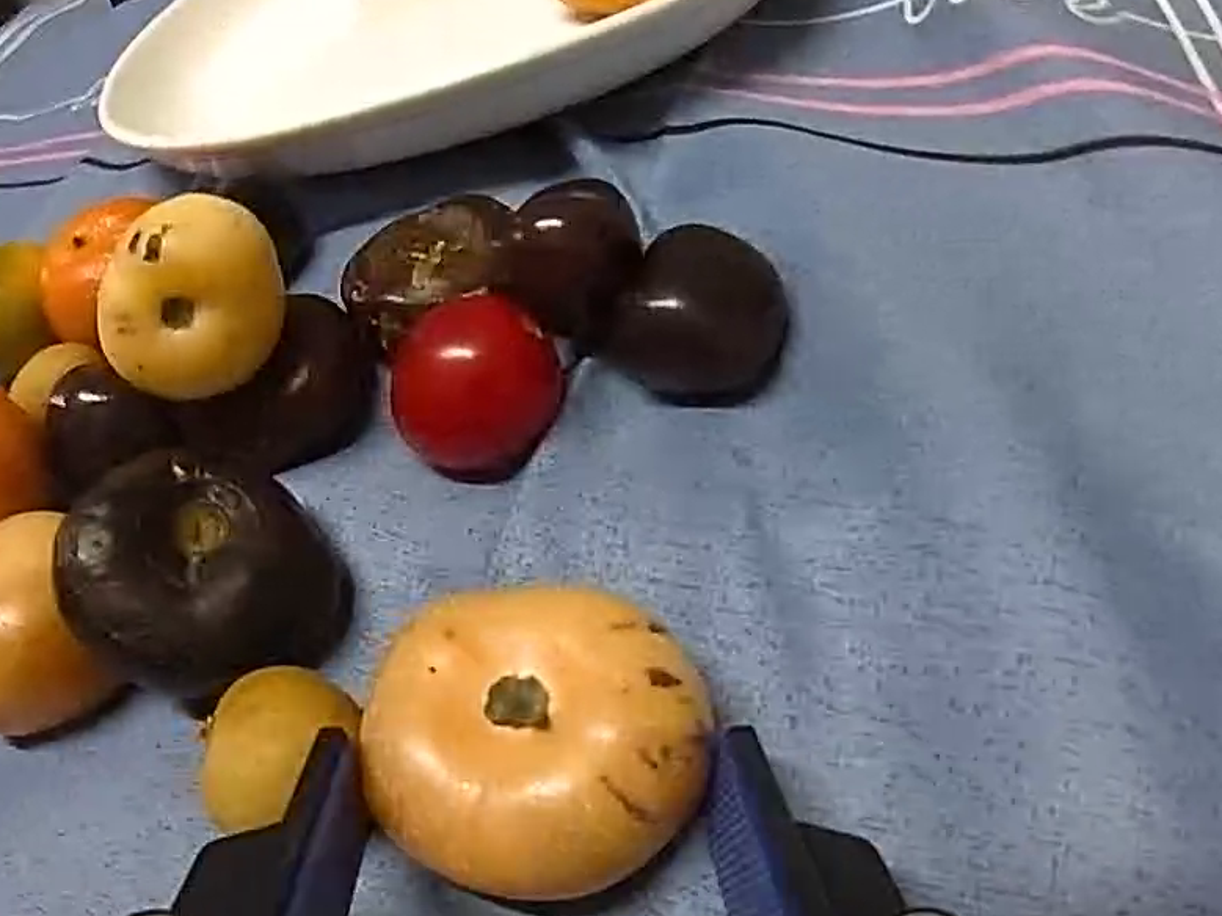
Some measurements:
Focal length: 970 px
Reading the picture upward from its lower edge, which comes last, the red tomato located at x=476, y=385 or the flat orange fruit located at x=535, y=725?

the red tomato

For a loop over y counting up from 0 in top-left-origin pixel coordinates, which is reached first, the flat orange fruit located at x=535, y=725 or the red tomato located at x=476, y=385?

the red tomato

